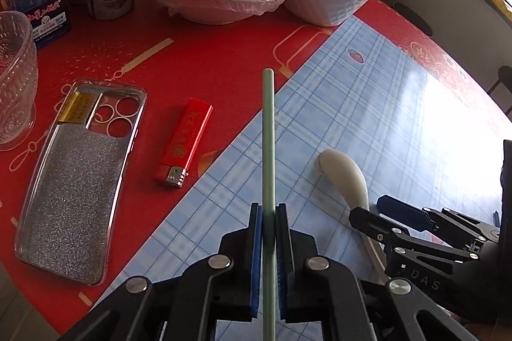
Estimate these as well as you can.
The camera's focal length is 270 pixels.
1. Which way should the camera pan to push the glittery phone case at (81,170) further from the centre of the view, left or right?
Right.
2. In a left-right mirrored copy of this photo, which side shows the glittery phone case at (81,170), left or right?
Right.
